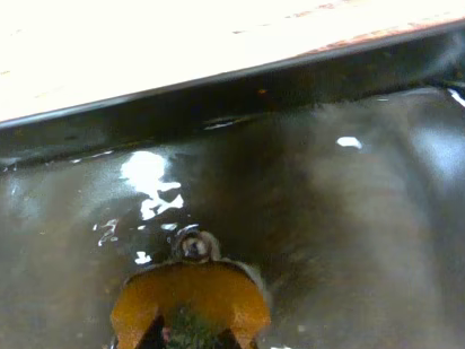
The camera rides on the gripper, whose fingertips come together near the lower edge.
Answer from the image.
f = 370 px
Tell me the gap between the fingertips and the yellow sponge seen at (189, 298). Approximately 14 millimeters.
